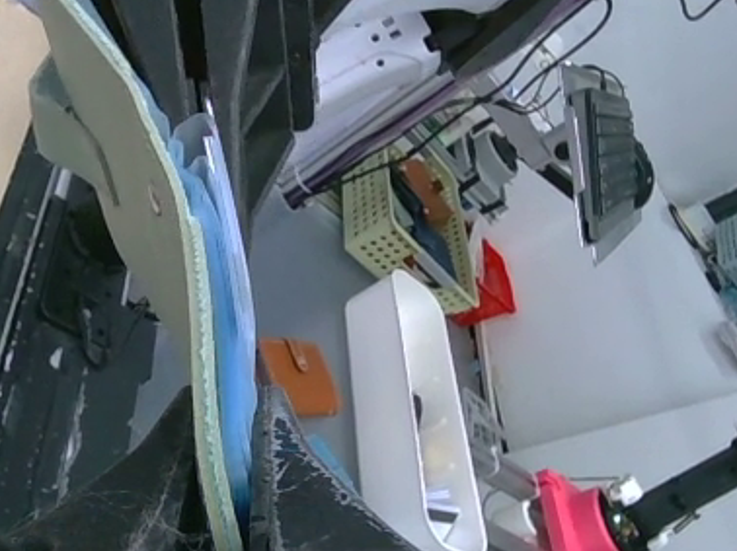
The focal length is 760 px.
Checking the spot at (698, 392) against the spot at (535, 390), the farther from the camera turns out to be the spot at (535, 390).
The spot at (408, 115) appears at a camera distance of 0.89 meters.
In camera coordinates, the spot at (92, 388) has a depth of 0.56 meters.
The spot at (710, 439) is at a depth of 2.52 meters.
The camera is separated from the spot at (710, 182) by 3.13 meters.
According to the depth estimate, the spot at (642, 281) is 3.06 meters from the camera.
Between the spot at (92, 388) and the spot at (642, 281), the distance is 2.79 meters.
